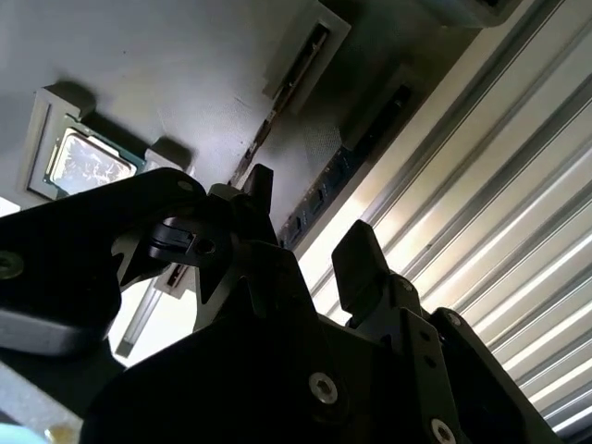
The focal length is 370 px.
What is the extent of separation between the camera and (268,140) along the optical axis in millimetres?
163

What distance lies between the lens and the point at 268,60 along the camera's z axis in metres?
0.147

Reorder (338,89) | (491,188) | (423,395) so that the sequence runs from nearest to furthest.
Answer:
(423,395), (338,89), (491,188)

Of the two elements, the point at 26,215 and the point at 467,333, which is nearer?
the point at 26,215

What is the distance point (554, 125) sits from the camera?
162 mm

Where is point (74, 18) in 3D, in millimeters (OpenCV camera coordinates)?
(-87, -80, 143)

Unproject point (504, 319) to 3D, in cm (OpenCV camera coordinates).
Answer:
(12.6, 5.9, 21.9)

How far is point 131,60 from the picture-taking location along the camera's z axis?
150 millimetres

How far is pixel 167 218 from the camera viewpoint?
0.340 feet

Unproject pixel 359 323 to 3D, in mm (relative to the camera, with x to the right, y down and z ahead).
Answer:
(20, 32, 116)

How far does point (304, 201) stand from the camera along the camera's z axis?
6.90 inches

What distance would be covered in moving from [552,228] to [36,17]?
0.834 ft

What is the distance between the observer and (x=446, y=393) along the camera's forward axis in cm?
7.6

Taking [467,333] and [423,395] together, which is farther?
[467,333]

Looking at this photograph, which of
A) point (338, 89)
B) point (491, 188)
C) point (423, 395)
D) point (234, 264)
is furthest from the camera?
point (491, 188)

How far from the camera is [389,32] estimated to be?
5.52 inches

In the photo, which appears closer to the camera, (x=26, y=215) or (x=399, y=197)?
(x=26, y=215)

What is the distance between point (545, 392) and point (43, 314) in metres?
0.304

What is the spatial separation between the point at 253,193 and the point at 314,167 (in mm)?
45

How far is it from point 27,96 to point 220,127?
0.281ft

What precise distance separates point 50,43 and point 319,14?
112mm

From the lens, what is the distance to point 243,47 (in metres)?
0.145
